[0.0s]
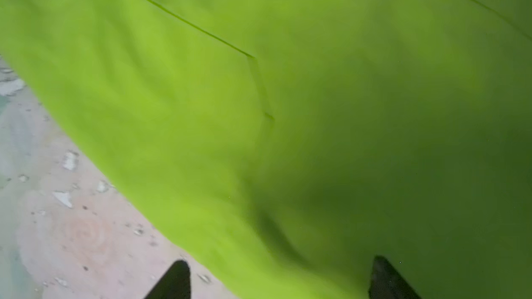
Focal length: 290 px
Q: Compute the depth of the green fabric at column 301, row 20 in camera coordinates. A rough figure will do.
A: Approx. 12 cm.
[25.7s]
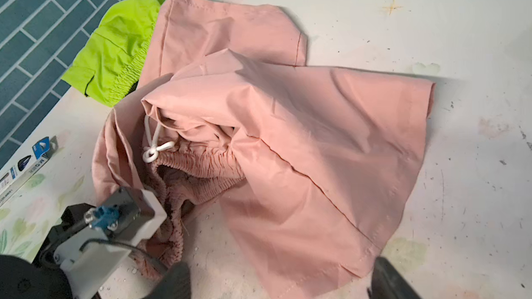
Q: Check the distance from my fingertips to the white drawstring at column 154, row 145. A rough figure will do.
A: Approx. 27 cm.
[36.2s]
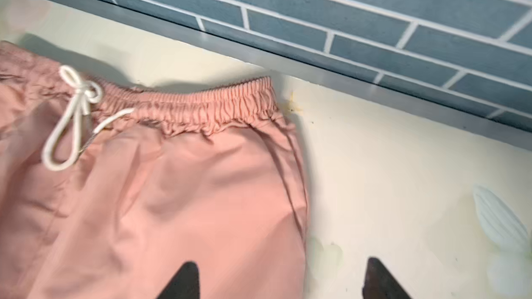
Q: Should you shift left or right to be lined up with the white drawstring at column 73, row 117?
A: Left.
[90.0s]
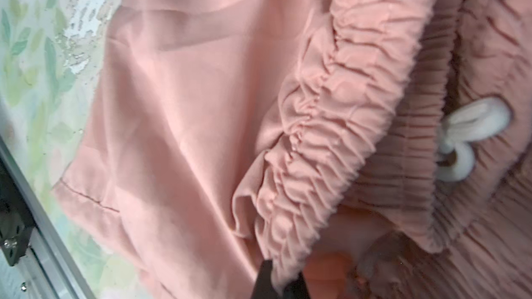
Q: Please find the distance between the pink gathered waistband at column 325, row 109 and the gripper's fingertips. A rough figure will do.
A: Approx. 5 cm.
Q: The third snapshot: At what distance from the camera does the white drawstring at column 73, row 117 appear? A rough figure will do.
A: Approx. 29 cm.
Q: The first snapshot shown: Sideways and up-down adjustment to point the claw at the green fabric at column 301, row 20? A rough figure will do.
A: Right 1 cm, up 6 cm.
